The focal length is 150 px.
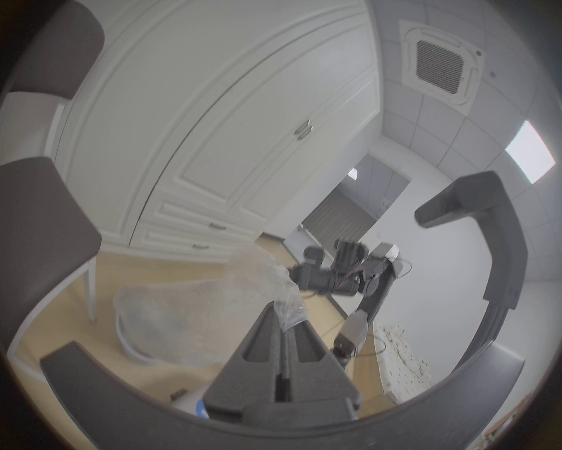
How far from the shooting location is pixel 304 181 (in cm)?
102.8

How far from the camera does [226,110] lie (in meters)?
0.441

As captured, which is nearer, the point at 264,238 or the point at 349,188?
the point at 264,238

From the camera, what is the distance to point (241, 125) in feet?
1.699

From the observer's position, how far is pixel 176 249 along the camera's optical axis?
74.8cm

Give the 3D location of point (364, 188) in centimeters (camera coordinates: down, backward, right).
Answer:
(-130.6, -485.7, 292.8)

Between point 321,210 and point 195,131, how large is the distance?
250.29 inches

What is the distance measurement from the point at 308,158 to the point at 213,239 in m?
0.767

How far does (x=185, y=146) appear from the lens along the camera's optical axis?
1.469 feet

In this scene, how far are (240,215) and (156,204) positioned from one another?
458mm

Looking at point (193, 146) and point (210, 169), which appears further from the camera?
point (210, 169)

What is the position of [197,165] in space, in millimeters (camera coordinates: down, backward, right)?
(-237, -528, -329)

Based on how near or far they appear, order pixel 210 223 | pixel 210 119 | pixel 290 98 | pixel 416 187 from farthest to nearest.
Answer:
pixel 416 187
pixel 210 223
pixel 290 98
pixel 210 119

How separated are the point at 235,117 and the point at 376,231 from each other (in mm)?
2358

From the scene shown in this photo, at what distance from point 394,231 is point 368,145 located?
1.589 metres

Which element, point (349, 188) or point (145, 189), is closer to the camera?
point (145, 189)

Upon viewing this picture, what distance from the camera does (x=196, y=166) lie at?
20.79 inches

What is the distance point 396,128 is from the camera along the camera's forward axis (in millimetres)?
1893

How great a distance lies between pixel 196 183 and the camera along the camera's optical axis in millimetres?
578

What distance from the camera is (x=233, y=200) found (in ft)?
2.553

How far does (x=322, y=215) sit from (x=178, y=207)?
632.4 cm

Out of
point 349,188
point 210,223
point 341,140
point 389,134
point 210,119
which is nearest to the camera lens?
point 210,119

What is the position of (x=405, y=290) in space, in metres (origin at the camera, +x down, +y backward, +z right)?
(0.914, -1.665, 1.759)
